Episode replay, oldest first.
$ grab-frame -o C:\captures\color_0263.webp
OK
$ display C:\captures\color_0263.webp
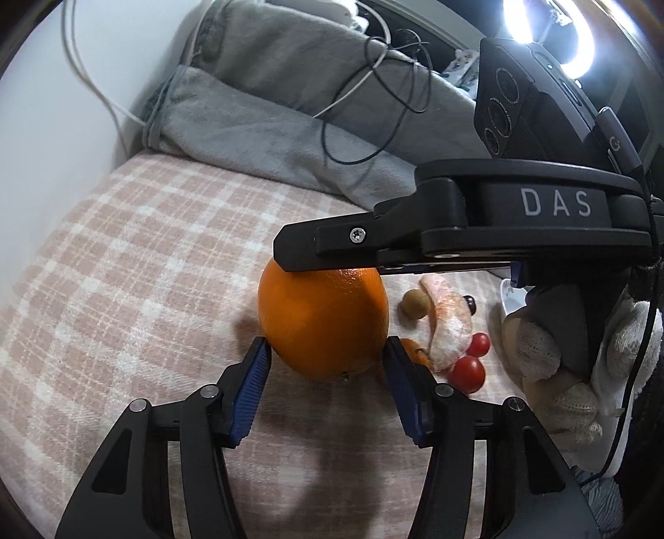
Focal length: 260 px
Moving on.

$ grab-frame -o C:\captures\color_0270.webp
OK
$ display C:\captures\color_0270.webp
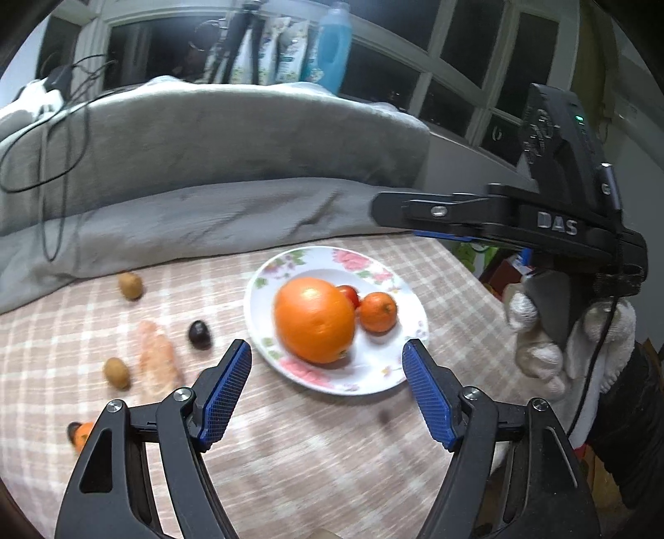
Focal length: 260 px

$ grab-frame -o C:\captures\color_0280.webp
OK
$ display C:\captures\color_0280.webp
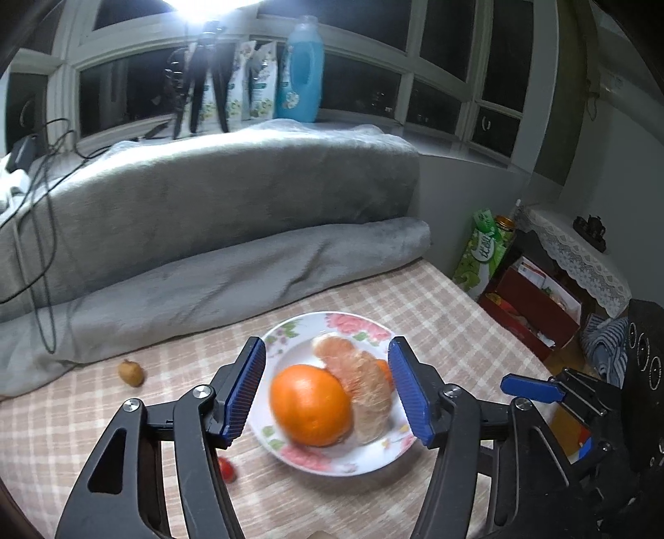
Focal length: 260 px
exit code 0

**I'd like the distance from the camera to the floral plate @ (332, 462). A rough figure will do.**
about 17 centimetres

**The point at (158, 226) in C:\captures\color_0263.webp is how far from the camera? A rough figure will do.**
about 16 centimetres

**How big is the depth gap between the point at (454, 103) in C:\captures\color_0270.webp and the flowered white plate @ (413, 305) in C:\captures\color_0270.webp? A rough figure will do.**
about 99 centimetres

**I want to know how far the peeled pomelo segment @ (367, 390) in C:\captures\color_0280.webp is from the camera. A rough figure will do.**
about 19 centimetres

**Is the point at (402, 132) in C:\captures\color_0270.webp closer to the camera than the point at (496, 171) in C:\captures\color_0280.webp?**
yes

